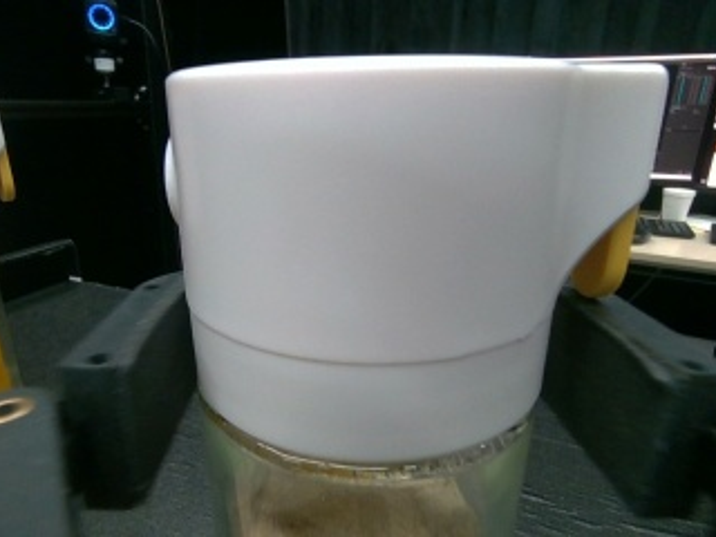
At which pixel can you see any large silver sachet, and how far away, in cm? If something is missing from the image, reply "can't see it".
can't see it

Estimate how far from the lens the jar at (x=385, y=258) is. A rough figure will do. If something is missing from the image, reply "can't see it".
6 centimeters

